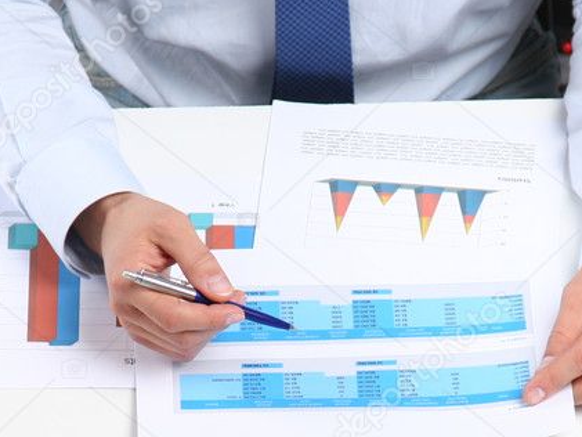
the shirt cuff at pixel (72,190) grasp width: 10 cm
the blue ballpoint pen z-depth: 138 cm
